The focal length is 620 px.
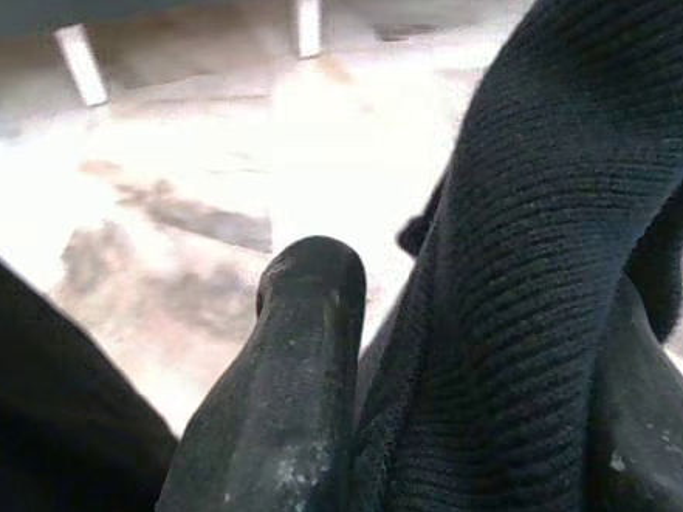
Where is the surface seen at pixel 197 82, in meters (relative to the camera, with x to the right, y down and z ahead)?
(-0.247, -0.299, 1.083)

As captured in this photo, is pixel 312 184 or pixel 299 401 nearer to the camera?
pixel 299 401

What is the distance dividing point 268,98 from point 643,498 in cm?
106.3

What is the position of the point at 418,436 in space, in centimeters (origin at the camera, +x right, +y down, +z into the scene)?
(0.8, 1.9, 6.5)

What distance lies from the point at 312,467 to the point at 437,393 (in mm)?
17

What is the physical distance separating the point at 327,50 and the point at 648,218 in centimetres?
114.4

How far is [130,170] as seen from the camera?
967 millimetres

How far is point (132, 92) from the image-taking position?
1067mm

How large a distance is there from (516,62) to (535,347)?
0.107 feet

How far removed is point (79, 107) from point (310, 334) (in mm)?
1094

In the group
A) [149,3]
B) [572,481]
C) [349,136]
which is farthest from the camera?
[349,136]

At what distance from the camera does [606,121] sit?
0.062m

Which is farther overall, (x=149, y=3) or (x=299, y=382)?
(x=149, y=3)

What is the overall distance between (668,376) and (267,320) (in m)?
0.044

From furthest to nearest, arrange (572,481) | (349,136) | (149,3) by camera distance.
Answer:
(349,136) → (149,3) → (572,481)

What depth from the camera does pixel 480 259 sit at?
62 millimetres

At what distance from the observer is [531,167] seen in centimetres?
6.1

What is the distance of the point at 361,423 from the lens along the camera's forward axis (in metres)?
0.069

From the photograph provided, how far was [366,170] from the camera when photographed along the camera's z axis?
97.0 cm

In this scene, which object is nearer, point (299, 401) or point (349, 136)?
point (299, 401)

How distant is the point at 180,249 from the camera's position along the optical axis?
88.1 centimetres

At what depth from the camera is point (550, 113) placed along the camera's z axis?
0.208 ft

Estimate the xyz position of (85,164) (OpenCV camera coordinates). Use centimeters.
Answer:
(-39.0, -14.0, 97.2)
